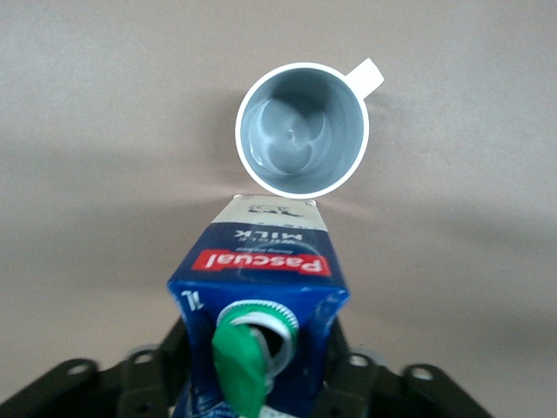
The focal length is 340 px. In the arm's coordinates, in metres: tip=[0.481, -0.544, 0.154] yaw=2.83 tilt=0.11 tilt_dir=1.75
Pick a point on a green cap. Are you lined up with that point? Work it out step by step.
Green cap: at (240, 357)
Going straight down, the gripper lands at: (260, 340)
Error right in the picture: about -0.005 m
Error up in the picture: about 0.023 m (as if seen from straight overhead; perspective puts the point's pixel below the landing spot)
Picture right, in the arm's axes = (cos(yaw), sin(yaw)) = (cos(2.83), sin(2.83)) = (-0.952, 0.307)
Picture up, in the arm's axes = (-sin(yaw), cos(yaw)) = (-0.307, -0.952)
Move = error right * picture right + error up * picture up = -0.005 * (-0.952, 0.307) + 0.023 * (-0.307, -0.952) = (-0.002, -0.023) m
Target = tip + move = (0.481, -0.544) + (-0.002, -0.023) = (0.479, -0.567) m
Distance to move = sqrt((-0.002)^2 + (-0.023)^2) = 0.023 m
Lined up (within 0.02 m)? 0.023 >= 0.02, so no
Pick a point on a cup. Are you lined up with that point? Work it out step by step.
Cup: at (302, 130)
Going straight down, the gripper lands at: (260, 340)
Error right in the picture: about 0.039 m
Error up in the picture: about 0.107 m
Picture right, in the arm's axes = (cos(yaw), sin(yaw)) = (cos(2.83), sin(2.83)) = (-0.952, 0.307)
Picture up, in the arm's axes = (-sin(yaw), cos(yaw)) = (-0.307, -0.952)
Move = error right * picture right + error up * picture up = 0.039 * (-0.952, 0.307) + 0.107 * (-0.307, -0.952) = (-0.070, -0.090) m
Target = tip + move = (0.481, -0.544) + (-0.070, -0.090) = (0.411, -0.634) m
Distance to move = sqrt((-0.070)^2 + (-0.090)^2) = 0.114 m
Lined up (within 0.02 m)? 0.114 >= 0.02, so no
